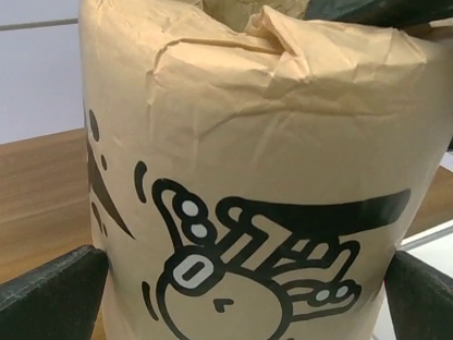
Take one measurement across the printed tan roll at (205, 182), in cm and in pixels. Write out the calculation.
Physical size ≈ 7.9 cm
Edge pixels: (90, 151), (402, 236)
Size in the image = √((402 - 90)² + (236 - 151)²) = 323 px
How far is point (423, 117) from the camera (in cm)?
9.6
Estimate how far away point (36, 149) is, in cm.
29.4
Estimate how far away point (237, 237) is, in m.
0.102
